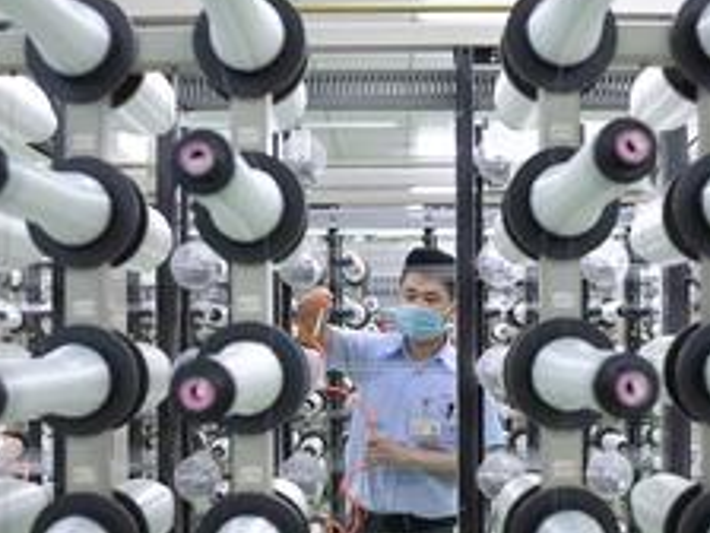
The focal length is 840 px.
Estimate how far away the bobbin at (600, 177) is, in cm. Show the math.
Opposite edges: (541, 227), (647, 125)
True span ≈ 20.1 cm
Apparent span = √((647 − 541)² + (227 − 125)²) = 147 px
Distance = focal length × true span ÷ apparent span = 840 × 20.1 ÷ 147 = 114.9 cm
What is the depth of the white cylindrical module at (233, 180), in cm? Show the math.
Opposite edges: (175, 144), (275, 229)
True span ≈ 17.8 cm
Apparent span = √((275 − 175)² + (229 − 144)²) = 131 px
Distance = focal length × true span ÷ apparent span = 840 × 17.8 ÷ 131 = 114.1 cm
